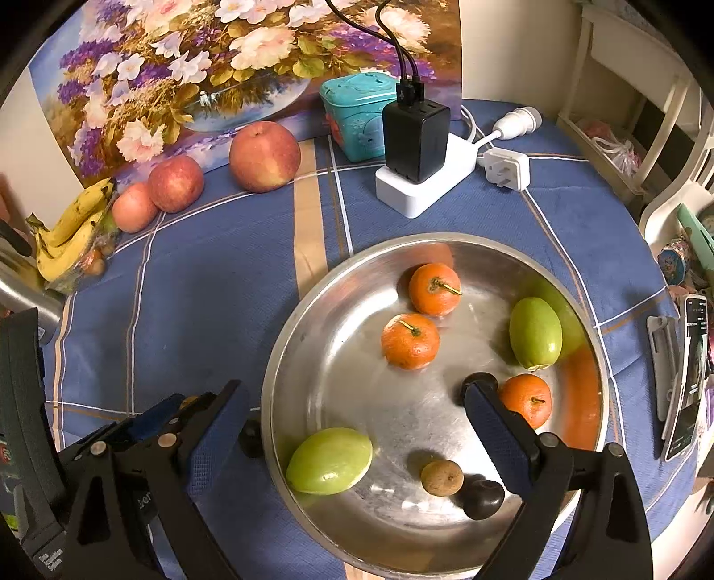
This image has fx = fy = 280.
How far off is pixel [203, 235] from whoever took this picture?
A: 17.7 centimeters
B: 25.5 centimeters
B
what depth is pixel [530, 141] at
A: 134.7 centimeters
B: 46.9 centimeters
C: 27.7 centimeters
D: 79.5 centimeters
C
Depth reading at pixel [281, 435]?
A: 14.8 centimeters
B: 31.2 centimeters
A
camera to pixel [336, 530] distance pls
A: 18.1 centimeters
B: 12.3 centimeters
B
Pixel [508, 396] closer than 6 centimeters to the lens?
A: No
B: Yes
A
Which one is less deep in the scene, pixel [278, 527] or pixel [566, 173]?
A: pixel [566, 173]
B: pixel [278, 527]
B
